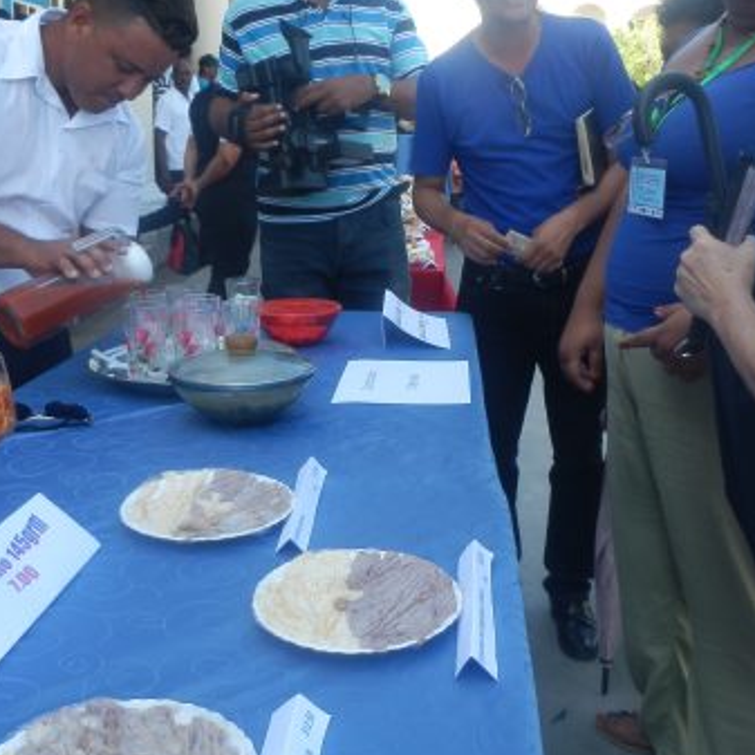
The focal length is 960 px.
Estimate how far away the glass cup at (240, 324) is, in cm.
202.1
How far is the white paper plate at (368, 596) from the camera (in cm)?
110.0
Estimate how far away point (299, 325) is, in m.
2.287
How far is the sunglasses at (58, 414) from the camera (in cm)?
168.5
